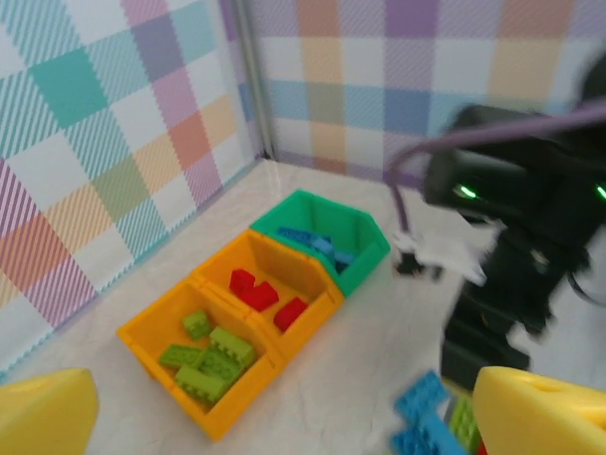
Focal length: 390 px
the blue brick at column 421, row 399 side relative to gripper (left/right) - Right.
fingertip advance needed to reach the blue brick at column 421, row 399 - 238 millimetres.
